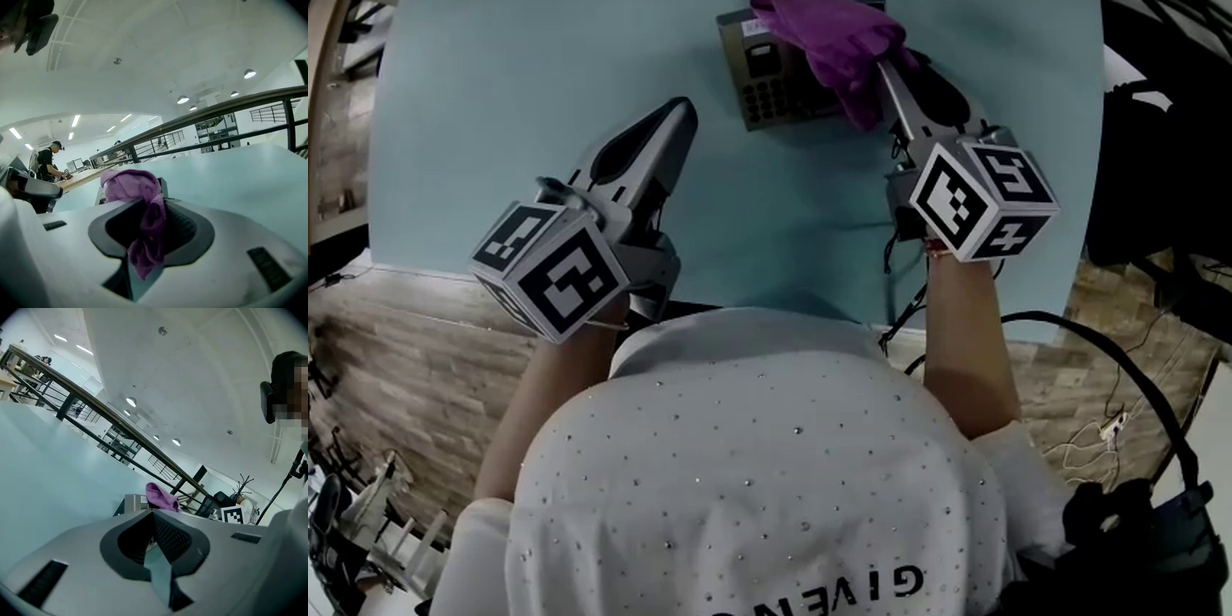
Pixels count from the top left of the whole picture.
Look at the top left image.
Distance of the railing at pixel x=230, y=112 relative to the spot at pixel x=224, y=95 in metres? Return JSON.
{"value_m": 5.87}
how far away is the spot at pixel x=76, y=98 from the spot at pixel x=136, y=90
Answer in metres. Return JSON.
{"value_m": 2.08}
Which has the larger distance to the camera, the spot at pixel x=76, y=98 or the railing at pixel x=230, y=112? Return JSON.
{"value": "spot at pixel x=76, y=98"}
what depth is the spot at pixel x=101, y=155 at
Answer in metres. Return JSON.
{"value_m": 1.45}
